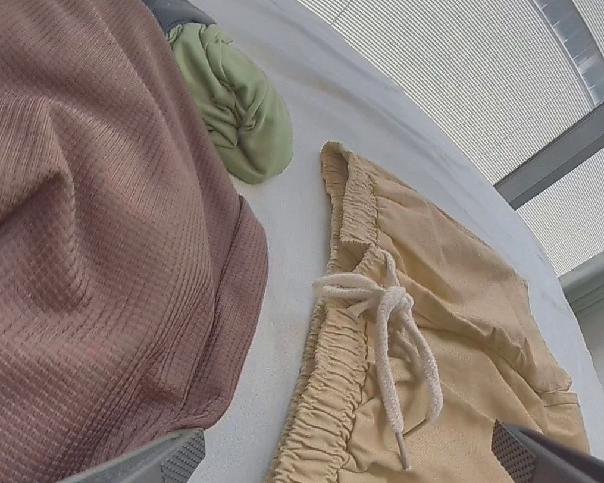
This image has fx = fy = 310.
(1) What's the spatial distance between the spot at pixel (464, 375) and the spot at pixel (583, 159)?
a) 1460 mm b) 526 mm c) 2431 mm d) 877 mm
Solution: a) 1460 mm
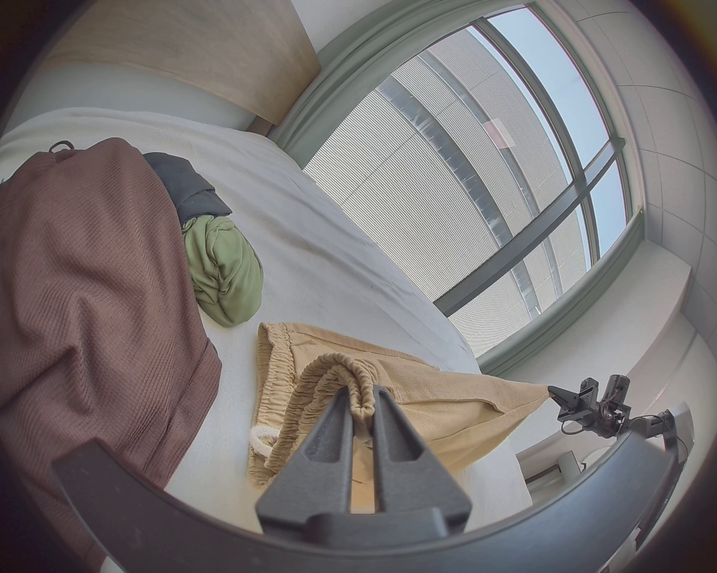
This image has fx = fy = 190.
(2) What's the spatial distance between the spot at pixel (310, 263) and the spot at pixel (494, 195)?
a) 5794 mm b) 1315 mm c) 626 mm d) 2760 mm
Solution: b) 1315 mm
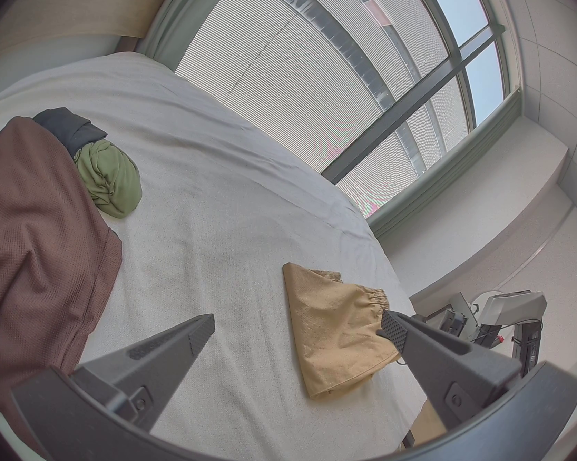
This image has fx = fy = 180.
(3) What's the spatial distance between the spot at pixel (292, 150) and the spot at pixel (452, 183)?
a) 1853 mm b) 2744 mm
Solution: a) 1853 mm
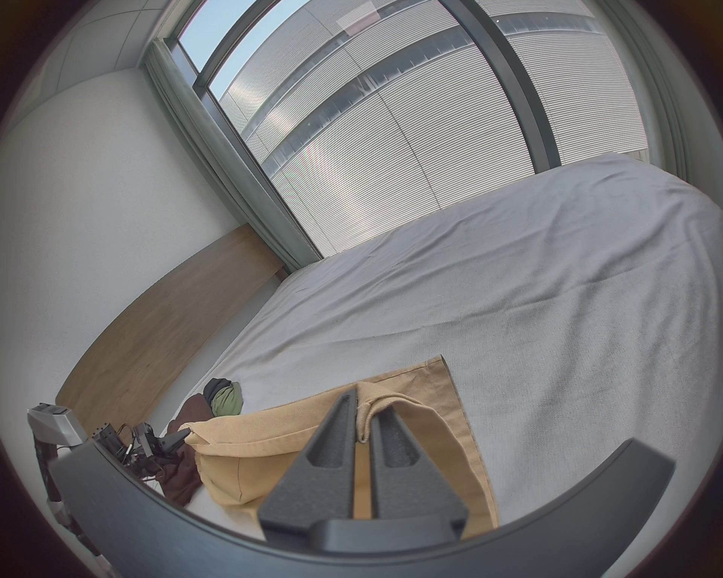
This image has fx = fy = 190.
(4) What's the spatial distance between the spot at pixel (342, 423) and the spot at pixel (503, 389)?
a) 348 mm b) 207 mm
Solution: b) 207 mm
